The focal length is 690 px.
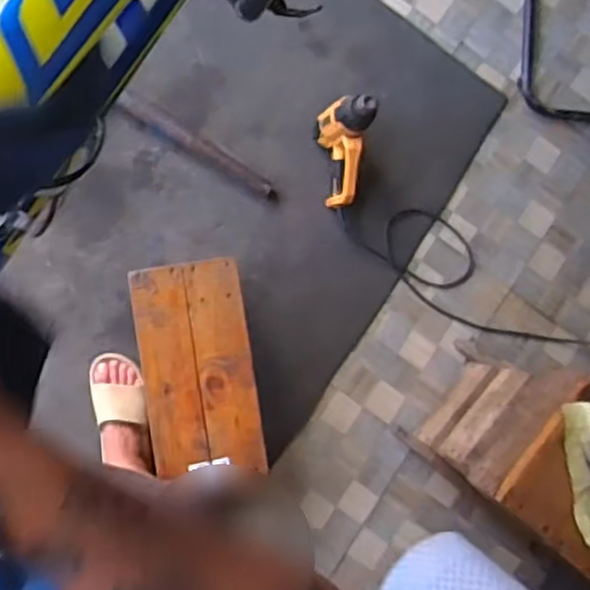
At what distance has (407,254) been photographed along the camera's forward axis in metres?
1.58

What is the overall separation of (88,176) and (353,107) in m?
0.58

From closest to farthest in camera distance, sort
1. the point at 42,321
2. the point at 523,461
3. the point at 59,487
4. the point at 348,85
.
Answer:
the point at 59,487 < the point at 42,321 < the point at 523,461 < the point at 348,85

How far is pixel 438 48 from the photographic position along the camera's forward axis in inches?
59.13

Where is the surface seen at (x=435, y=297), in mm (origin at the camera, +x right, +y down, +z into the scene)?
(305, 0, 1612)

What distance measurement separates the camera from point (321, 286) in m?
1.55

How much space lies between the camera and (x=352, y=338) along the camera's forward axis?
1.56 m

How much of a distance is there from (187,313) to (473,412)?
23.60 inches

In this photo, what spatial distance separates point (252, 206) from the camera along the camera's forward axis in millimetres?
1507

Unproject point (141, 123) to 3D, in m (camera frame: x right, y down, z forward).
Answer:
(-0.333, -0.372, 1.442)

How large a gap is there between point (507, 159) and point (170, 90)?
0.77 metres

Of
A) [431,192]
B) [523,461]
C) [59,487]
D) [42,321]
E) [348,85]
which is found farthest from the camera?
[431,192]

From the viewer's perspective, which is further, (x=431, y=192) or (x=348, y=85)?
(x=431, y=192)

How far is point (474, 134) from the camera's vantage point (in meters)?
1.59

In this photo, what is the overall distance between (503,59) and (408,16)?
0.792ft

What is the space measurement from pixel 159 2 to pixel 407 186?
1.22 metres

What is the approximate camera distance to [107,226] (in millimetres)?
1457

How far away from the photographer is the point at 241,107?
4.767 ft

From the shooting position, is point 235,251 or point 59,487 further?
point 235,251

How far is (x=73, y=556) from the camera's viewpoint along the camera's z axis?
0.33 metres

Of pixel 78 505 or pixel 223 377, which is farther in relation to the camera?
pixel 223 377

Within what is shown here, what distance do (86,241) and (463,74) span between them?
35.40 inches

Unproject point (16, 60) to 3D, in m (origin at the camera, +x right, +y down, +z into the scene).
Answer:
(-0.115, -0.097, 0.266)
